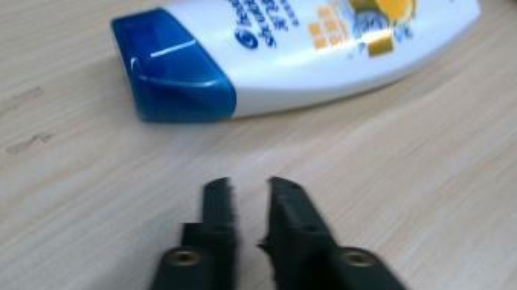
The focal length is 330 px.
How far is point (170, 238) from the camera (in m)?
0.125
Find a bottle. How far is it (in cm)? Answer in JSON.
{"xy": [226, 58], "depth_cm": 13.1}
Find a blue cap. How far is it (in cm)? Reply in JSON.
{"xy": [182, 87], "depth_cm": 13.1}
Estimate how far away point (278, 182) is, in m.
0.097
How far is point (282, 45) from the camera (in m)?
0.135
